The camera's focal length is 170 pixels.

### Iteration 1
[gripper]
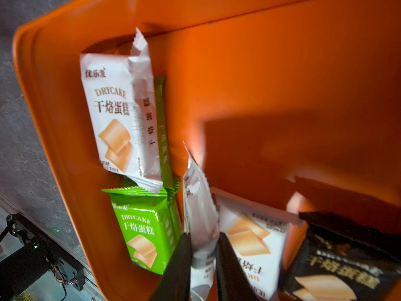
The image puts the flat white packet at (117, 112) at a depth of 0.103 metres.
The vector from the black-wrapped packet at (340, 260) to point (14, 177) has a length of 0.467 metres.

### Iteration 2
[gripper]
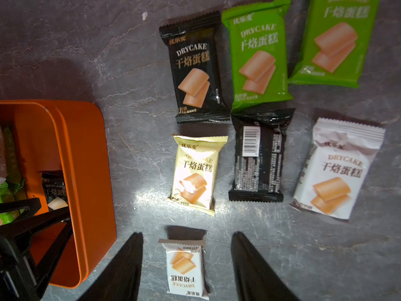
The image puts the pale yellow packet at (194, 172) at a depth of 0.175 metres.

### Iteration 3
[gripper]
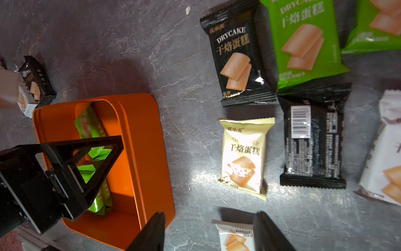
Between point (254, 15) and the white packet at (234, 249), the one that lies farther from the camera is the white packet at (234, 249).

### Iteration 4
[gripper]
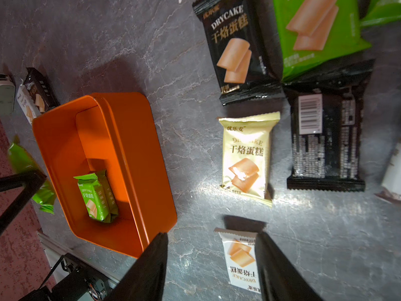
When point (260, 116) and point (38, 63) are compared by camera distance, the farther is point (38, 63).
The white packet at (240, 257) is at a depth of 0.189 metres.
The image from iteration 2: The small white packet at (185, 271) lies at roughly 0.204 metres from the camera.
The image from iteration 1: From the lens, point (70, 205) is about 0.114 metres away.
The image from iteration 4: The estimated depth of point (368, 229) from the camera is 0.133 metres.
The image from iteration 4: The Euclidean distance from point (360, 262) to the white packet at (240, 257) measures 0.108 metres.
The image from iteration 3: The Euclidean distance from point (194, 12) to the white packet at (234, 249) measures 0.254 metres.
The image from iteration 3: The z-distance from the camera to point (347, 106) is 0.140 metres.
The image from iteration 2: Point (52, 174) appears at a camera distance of 0.189 metres.
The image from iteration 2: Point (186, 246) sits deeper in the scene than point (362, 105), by 0.035 metres.
